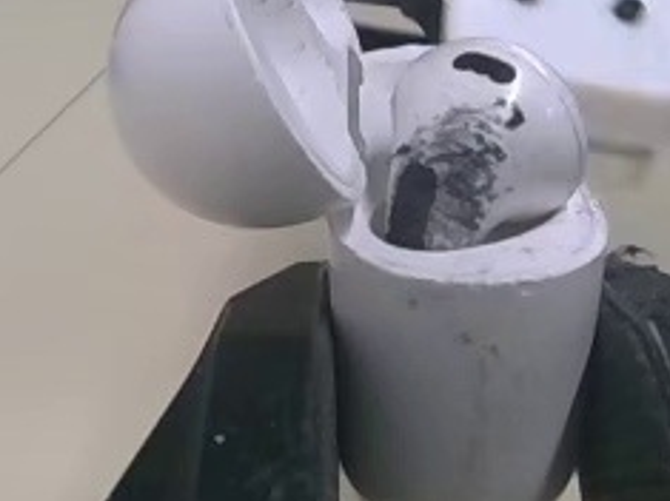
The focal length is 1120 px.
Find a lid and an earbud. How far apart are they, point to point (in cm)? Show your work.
Lid: at (238, 55), depth ≈ 7.9 cm
Earbud: at (491, 149), depth ≈ 8.1 cm
Difference in the image plane ≈ 1.9 cm
Depth difference = 8.1 - 7.9 = 0.2 cm
Distance = sqrt(difference in the image plane^2 + depth difference^2) = sqrt(1.9^2 + 0.2^2) = 1.9 cm
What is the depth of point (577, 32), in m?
0.202
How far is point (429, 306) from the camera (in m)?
0.075
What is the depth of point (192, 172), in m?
0.084
